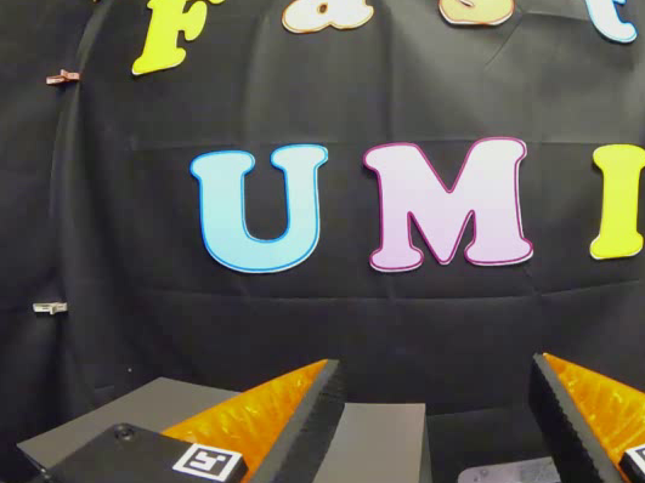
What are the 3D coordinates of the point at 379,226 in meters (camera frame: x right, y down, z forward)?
(0.120, -0.037, 0.824)

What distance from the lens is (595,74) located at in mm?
681

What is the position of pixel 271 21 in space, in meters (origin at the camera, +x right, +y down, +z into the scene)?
(-0.175, -0.629, 0.856)

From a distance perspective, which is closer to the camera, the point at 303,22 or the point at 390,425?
the point at 390,425

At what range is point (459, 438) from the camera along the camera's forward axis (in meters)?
0.801

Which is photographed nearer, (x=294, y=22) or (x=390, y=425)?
(x=390, y=425)

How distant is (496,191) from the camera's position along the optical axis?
2.474 feet

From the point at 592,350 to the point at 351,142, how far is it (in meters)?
0.782

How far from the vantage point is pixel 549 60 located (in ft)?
2.317

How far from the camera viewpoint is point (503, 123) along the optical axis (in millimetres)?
743

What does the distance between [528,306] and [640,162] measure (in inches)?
18.70

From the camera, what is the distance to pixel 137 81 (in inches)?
37.39

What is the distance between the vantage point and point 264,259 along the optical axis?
0.890 m

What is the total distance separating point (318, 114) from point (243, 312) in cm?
54.9

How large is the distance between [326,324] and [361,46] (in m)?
0.736

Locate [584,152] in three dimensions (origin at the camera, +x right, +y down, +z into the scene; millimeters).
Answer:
(570, -220, 699)

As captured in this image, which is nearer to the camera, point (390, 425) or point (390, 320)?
point (390, 425)

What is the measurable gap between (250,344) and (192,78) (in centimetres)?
76.7

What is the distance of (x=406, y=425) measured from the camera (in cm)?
36.8

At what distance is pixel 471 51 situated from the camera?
0.749 metres

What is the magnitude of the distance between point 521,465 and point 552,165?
0.875 m
